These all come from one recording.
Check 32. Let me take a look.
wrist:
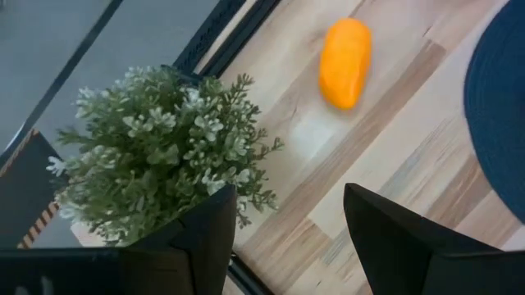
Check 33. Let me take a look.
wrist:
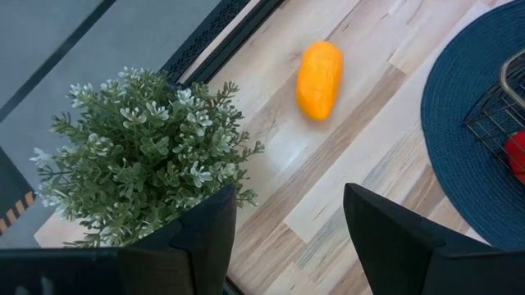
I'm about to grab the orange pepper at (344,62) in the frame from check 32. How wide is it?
It's about 2.3 in across.
